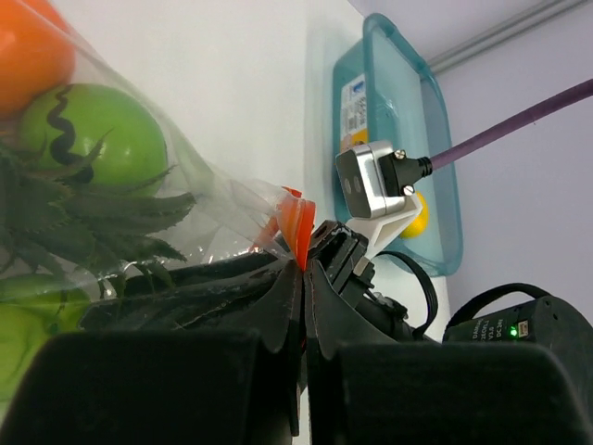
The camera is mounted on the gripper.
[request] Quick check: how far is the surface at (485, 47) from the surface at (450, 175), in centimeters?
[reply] Around 36.1 cm.
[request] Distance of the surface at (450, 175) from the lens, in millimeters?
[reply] 594 mm from the camera.
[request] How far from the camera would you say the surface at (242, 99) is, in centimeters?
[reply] Roughly 39.4 cm from the viewpoint.
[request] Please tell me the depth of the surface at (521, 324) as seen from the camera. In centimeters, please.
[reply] About 15.3 cm from the camera.
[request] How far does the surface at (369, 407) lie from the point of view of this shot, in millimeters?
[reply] It's about 30 mm away.
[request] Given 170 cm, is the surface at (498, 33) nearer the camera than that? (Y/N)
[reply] Y
